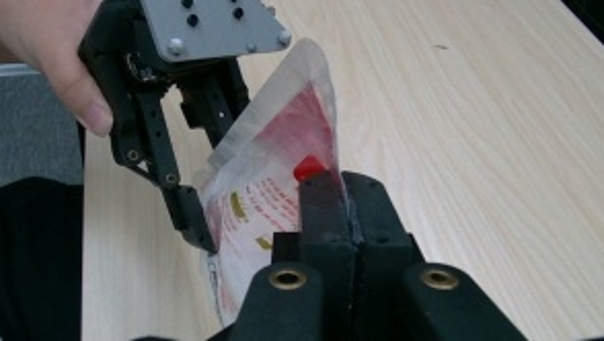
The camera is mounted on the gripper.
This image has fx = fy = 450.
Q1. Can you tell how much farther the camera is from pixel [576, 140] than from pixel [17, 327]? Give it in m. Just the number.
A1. 0.091

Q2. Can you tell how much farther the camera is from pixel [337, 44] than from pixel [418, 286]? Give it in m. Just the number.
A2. 0.424

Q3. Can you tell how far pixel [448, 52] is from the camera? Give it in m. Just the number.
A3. 0.507

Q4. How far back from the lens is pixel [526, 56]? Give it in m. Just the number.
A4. 0.518

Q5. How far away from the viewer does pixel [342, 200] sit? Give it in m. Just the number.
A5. 0.096

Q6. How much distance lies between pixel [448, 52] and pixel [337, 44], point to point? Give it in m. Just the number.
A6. 0.127

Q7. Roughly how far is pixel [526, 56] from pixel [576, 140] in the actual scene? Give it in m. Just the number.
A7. 0.126

